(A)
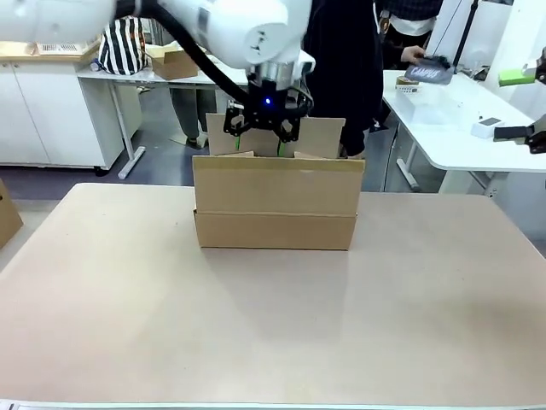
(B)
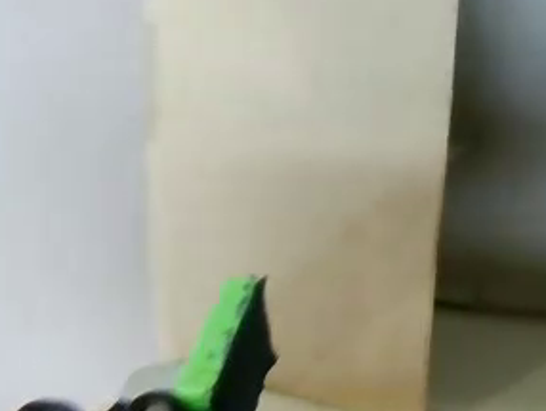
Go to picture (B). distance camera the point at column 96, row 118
411 millimetres.
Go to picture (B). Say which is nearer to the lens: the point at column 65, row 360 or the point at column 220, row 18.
The point at column 220, row 18.
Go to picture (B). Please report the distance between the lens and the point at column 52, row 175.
435 millimetres.
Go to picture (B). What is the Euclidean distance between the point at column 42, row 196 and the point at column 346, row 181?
265 millimetres.
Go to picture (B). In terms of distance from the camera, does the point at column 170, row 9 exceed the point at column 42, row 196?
No.
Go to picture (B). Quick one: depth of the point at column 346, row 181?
246 millimetres.
